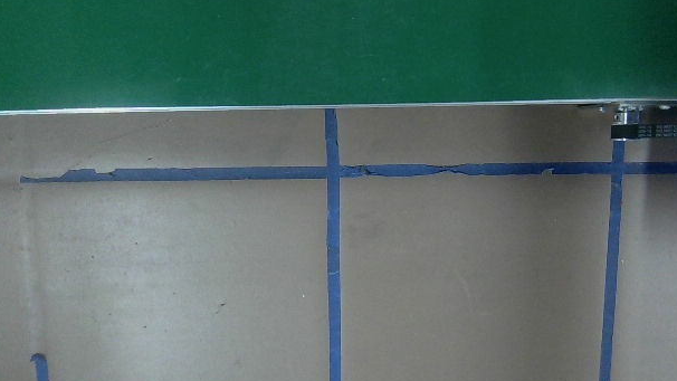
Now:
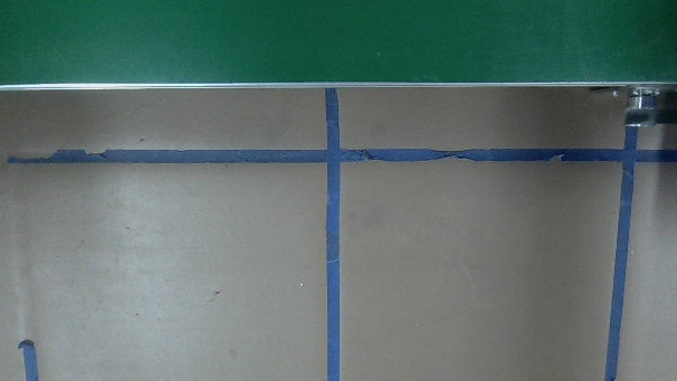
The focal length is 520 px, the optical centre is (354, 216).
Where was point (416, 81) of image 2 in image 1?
[410, 101]
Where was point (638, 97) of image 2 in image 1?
[623, 113]
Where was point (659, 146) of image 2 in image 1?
[646, 159]
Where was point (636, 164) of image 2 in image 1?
[624, 177]
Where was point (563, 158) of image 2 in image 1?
[554, 171]
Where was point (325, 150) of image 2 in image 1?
[325, 166]
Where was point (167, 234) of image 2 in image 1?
[173, 248]
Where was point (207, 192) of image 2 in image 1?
[212, 208]
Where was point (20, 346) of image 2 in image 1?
[32, 359]
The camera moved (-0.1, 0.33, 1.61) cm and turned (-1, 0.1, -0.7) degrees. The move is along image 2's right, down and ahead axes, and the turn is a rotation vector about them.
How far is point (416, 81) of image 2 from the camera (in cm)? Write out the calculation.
Match in image 1: (410, 101)
Lens distortion: small
Without the rotation = (410, 101) rotated by (1, -0.1, 0.7) degrees = (411, 92)
Disparity in y = 92 − 81 = 11 px
Pixels from centre = 92 − 216 = -124 px
Depth = (focal length × move down − pixels from centre × move ahead) / disparity = (520 × 0.33 − (-124) × 1.61) / 11 = (171.6 − (-199.64)) / 11 = 371.24 / 11 = 33.7 cm
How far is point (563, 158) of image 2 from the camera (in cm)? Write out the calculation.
Match in image 1: (554, 171)
Lens distortion: small
Without the rotation = (554, 171) rotated by (1, -0.1, 0.7) degrees = (554, 164)
Disparity in x = 554 − 563 = -9 px, too small to triangulate
Estimated depth ≈ 41.7 cm
